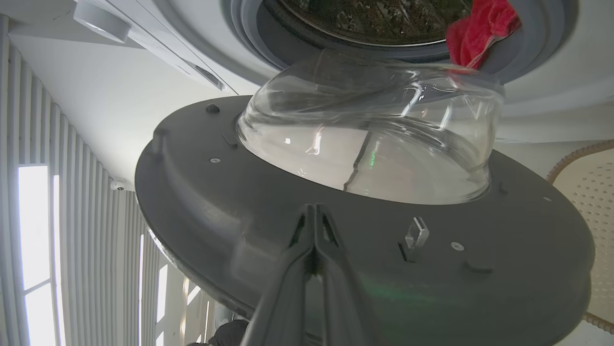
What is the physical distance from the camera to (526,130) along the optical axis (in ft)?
1.326

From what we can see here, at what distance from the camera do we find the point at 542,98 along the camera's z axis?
29.3 centimetres

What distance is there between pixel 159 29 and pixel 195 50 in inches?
2.00

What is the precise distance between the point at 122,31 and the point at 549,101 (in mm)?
546

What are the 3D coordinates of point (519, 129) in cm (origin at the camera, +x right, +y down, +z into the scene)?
(37.9, -11.4, 40.4)

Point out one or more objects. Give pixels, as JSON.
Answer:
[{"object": "grey rubber ring", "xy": [249, 24]}]

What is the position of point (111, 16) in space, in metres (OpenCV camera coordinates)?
(-0.226, -0.204, 0.256)

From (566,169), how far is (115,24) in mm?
903

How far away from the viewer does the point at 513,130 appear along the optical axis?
419 mm

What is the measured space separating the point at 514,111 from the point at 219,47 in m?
0.441

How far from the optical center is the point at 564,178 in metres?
0.535

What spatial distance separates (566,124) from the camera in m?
0.335

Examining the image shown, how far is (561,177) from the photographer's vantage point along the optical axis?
1.778 feet

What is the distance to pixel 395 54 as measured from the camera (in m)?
0.386

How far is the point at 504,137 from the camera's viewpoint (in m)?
0.459
